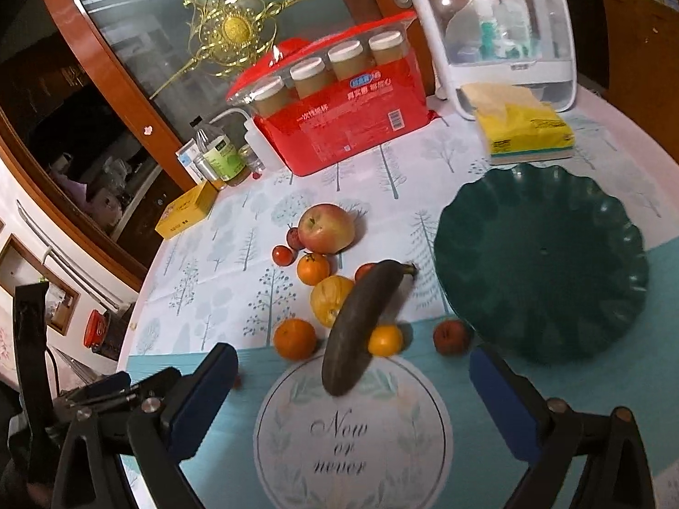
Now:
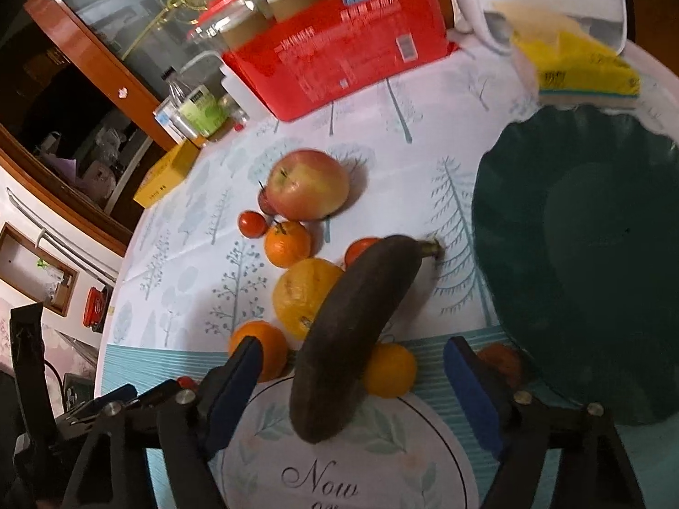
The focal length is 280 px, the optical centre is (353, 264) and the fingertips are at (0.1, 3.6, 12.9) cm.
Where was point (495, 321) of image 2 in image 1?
[450, 310]
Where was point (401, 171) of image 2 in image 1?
[390, 219]
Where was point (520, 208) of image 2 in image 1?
[467, 242]
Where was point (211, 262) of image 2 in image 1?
[245, 284]
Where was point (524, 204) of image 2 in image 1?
[470, 239]
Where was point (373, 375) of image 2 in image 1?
[376, 342]
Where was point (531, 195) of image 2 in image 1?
[476, 232]
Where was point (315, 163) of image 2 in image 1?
[334, 214]
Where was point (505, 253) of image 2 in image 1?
[458, 270]
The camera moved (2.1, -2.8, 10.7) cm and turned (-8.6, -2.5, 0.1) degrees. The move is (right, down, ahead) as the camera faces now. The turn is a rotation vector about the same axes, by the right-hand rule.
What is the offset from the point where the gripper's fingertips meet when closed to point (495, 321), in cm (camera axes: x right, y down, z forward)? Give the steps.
Same point in image 1: (450, 310)
Lens distortion: significant, but it mostly cancels in the depth
Corrected for the turn = (450, 310) rotated by (8.6, 2.5, -0.1) degrees = (463, 268)
Disparity in y = 268 - 321 = -53 px
Pixels from centre = 268 - 264 = 4 px
Depth = (focal length * move down - pixels from centre * move ahead) / disparity = (280 * (-2.8) - 4 * 10.7) / (-53) = (-784 - 42.8) / (-53) = -826.8 / (-53) = 15.6 cm
Right of the camera ≈ 8.8 cm
Down from the camera ≈ 3.6 cm
Offset = (right, down, depth) - fingertips = (8.8, 3.6, 15.6) - (0.1, 3.6, 12.9) = (8.7, 0.0, 2.7) cm
Between the fingers? no
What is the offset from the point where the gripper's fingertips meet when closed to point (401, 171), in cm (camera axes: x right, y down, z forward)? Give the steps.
Same point in image 1: (390, 219)
Lens distortion: small
Corrected for the turn = (390, 219) rotated by (8.6, 2.5, -0.1) degrees = (404, 174)
Disparity in x = 404 - 401 = 3 px, too small to triangulate
Depth by eye ≈ 23.5 cm
Right of the camera ≈ 4.2 cm
Down from the camera ≈ -8.2 cm
Offset = (right, down, depth) - fingertips = (4.2, -8.2, 23.5) - (0.1, 3.6, 12.9) = (4.1, -11.8, 10.6) cm
Between the fingers? no
